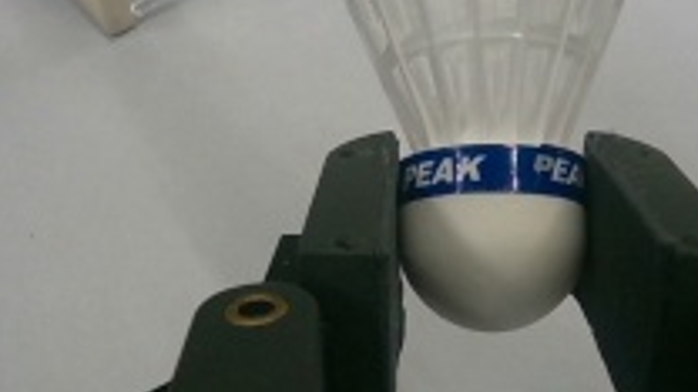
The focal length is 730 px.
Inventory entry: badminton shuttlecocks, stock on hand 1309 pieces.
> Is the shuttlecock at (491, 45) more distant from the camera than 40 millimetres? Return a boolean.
true
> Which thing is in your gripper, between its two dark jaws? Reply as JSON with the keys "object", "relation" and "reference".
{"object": "shuttlecock", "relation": "in", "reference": "gripper jaws"}
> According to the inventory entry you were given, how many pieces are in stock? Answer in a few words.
1309 pieces
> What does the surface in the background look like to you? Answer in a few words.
A plain, pale grey surface
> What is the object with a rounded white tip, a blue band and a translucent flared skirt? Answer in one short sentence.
It is a badminton shuttlecock.
